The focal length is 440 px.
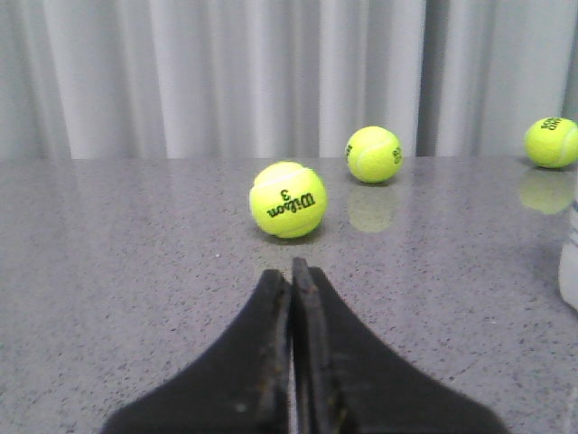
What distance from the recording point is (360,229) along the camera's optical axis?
41.7 centimetres

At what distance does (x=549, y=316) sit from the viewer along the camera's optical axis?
28.2cm

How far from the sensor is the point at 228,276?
1.111ft

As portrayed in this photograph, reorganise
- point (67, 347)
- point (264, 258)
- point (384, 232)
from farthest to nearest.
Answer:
point (384, 232)
point (264, 258)
point (67, 347)

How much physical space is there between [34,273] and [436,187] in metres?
0.42

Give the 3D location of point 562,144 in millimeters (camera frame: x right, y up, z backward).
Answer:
(337, 65, -552)

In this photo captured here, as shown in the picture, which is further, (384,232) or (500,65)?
(500,65)

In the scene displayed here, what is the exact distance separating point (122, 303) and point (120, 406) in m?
0.10

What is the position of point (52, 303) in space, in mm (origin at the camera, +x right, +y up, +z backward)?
(-165, -74, -311)

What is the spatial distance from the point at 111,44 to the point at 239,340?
65.3 cm

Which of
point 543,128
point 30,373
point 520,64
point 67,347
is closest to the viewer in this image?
point 30,373

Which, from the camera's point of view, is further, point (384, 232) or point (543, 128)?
point (543, 128)

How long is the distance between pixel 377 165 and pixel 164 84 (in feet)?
1.06

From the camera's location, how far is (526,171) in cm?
57.9

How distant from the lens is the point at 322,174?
1.937ft

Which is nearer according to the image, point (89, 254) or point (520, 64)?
point (89, 254)

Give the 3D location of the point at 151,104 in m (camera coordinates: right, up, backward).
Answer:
(-0.205, 0.137, -0.658)

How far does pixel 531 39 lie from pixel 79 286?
0.64 metres

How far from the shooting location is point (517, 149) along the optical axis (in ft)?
2.22

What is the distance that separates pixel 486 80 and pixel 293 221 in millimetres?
447

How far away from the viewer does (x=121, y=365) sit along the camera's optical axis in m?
0.25

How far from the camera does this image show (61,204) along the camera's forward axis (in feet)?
1.64

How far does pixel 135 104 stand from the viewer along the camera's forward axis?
66.9cm
